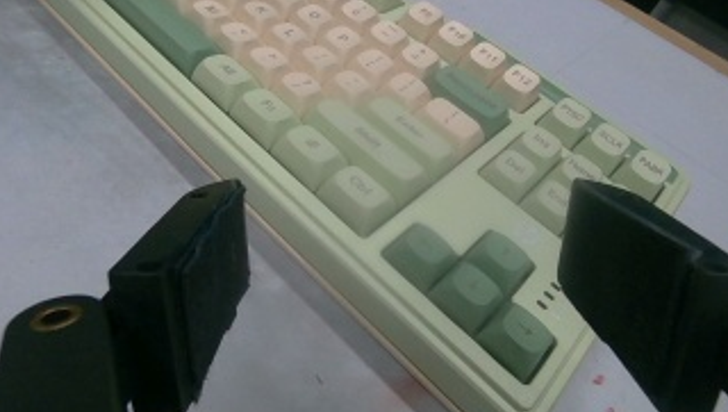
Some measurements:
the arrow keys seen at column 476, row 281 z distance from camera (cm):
15
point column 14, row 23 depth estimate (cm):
21
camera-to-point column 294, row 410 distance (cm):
14
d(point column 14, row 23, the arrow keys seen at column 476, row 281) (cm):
22
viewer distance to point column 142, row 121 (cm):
20
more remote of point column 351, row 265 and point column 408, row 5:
point column 408, row 5
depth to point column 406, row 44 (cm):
22
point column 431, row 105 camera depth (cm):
20
